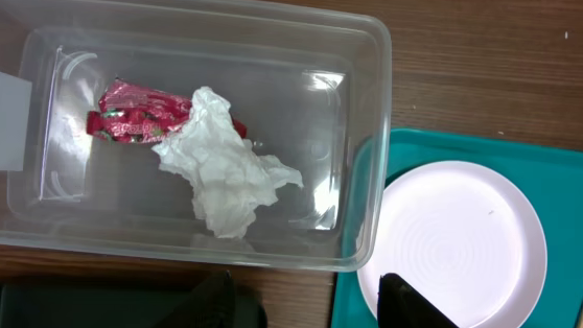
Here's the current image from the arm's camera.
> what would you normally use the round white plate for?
it's normally used for serving or eating food.
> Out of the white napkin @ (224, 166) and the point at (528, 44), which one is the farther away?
point at (528, 44)
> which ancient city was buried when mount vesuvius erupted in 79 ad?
pompeii was buried by the eruption of mount vesuvius.
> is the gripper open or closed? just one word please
open
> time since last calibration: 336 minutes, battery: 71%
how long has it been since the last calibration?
it has been 336 minutes since the last calibration.
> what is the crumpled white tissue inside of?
it's inside the clear plastic bin.
